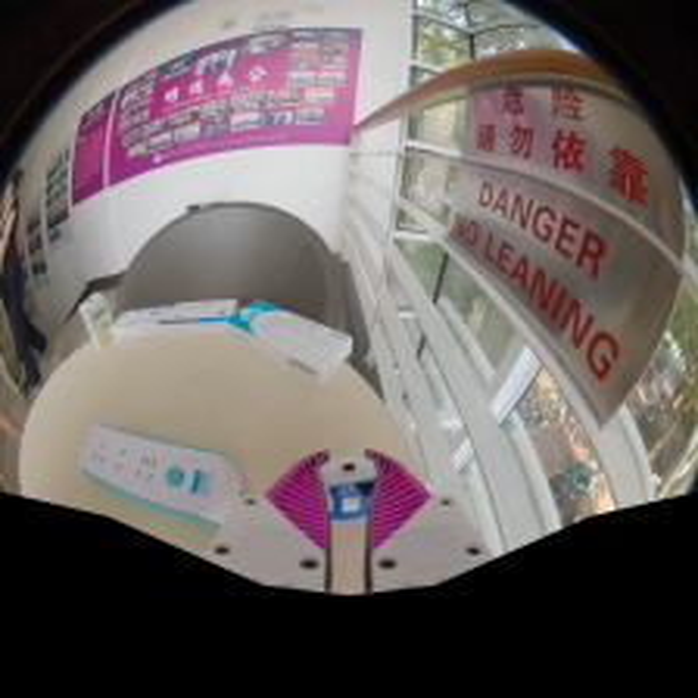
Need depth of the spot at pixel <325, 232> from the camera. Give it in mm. 2001 millimeters
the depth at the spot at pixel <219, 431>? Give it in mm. 226 millimeters
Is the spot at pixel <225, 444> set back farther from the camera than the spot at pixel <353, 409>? No
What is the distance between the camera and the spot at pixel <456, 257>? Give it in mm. 376 millimeters
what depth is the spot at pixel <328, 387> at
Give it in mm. 282 millimeters
